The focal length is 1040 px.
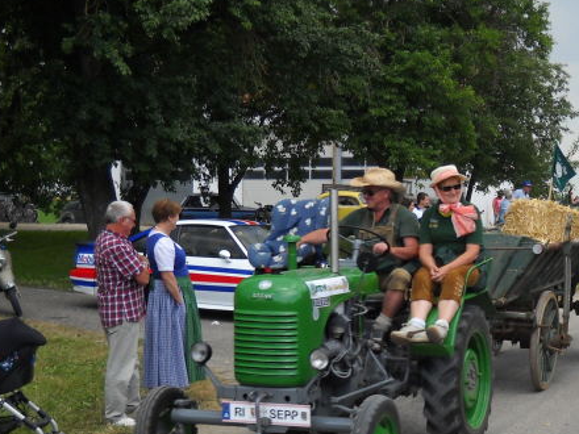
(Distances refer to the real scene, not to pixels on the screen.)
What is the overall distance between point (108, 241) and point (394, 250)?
2459 millimetres

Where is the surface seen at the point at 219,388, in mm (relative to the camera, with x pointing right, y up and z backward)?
(-462, -1131, -6922)

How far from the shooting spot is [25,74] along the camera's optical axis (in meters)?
23.0

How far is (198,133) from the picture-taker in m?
22.6

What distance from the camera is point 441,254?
319 inches

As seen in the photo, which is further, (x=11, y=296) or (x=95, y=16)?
(x=95, y=16)

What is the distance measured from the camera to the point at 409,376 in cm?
770

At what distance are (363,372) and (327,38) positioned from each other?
19415 millimetres

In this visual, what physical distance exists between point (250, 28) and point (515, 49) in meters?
23.1

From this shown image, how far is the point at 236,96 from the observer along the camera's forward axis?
25.4 m

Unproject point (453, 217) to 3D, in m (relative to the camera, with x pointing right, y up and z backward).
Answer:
(1.27, -0.01, -8.05)

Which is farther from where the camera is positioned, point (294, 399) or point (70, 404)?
point (70, 404)

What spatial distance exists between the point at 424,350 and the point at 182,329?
2.54m

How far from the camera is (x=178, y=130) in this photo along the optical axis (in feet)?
71.6

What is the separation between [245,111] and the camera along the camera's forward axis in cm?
3365

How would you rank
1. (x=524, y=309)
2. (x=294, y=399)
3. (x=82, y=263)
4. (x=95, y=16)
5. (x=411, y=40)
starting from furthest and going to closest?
(x=411, y=40) > (x=95, y=16) > (x=82, y=263) > (x=524, y=309) > (x=294, y=399)

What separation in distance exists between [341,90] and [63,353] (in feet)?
60.3

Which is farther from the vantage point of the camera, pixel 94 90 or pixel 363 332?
pixel 94 90

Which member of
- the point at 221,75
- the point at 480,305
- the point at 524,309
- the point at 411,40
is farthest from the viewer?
the point at 411,40

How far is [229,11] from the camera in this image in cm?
2125

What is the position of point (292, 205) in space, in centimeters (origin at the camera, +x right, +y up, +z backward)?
(3, 10, -935)

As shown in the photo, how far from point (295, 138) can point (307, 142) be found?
1.09 meters

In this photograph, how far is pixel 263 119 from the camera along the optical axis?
114 feet
